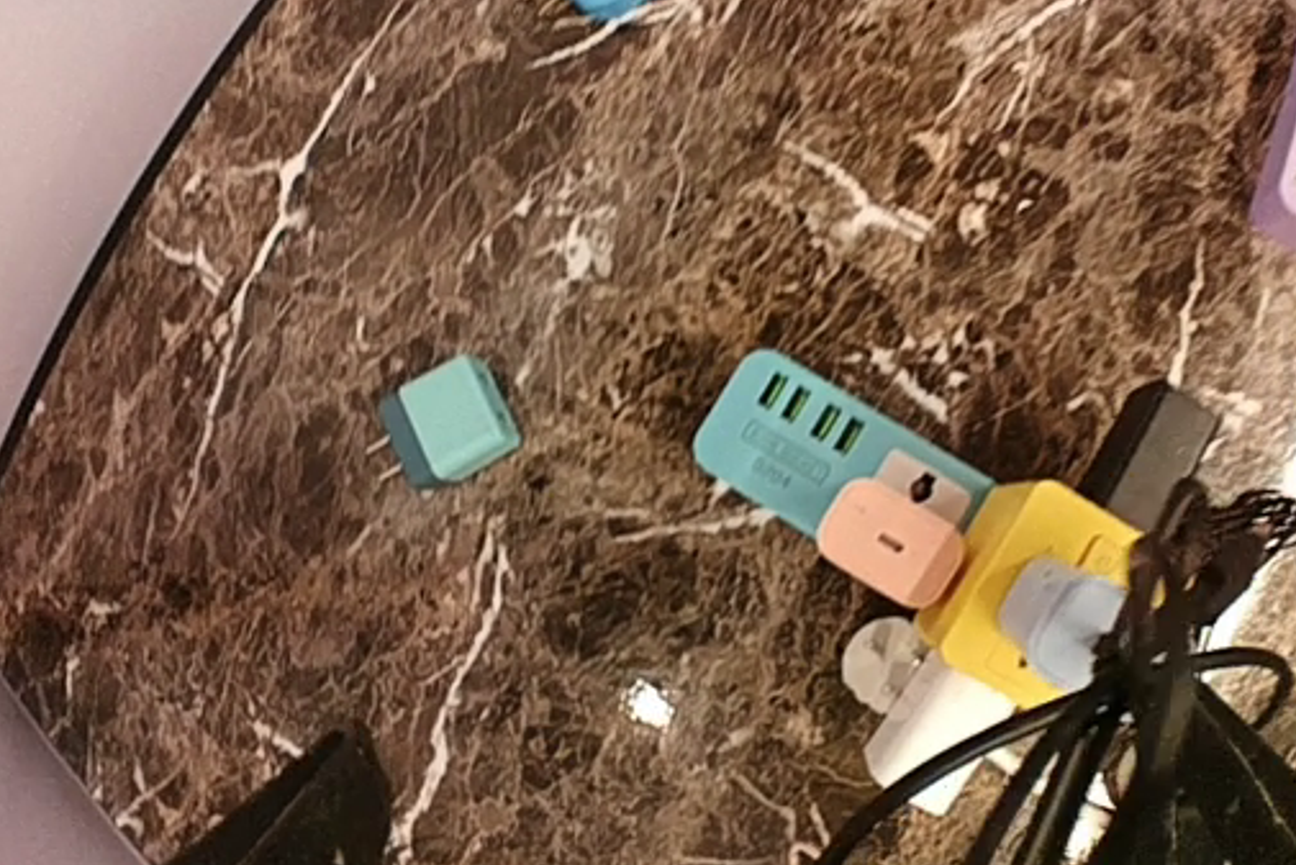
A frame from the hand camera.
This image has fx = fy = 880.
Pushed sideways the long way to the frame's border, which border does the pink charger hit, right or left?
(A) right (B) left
(B) left
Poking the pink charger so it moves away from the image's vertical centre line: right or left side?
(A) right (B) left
(B) left
